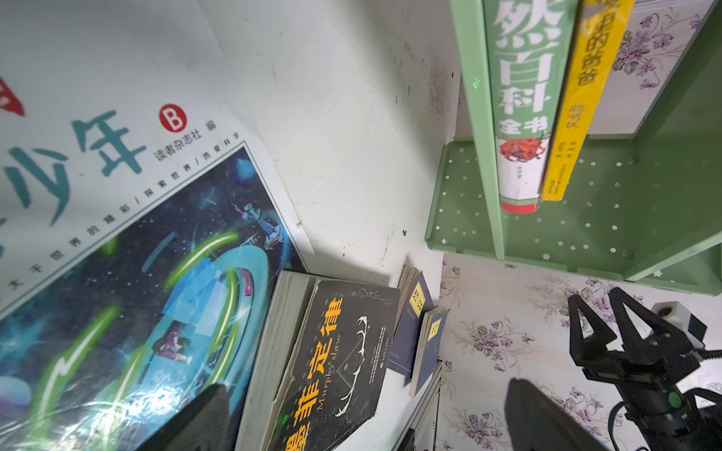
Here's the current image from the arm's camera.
1. In this picture, how far from the camera is the swirl book at (99, 246)? No need to be exact.
around 11 centimetres
2. Is the surface at (672, 316) further back in the scene than the surface at (67, 284)?
yes
3. Q: distance between the surface at (261, 197) and the swirl book at (99, 246)? No need to be exact.
around 8 centimetres
4. How far is the surface at (436, 198) located from the surface at (672, 316)? No need to be exact.
around 34 centimetres
5. camera to the surface at (180, 298) longer than camera to the surface at (436, 198)?
no
6. Depth to the surface at (298, 363), please. No need to be exact.
around 19 centimetres
7. Give me the depth of the surface at (261, 197). No need to be exact.
around 17 centimetres
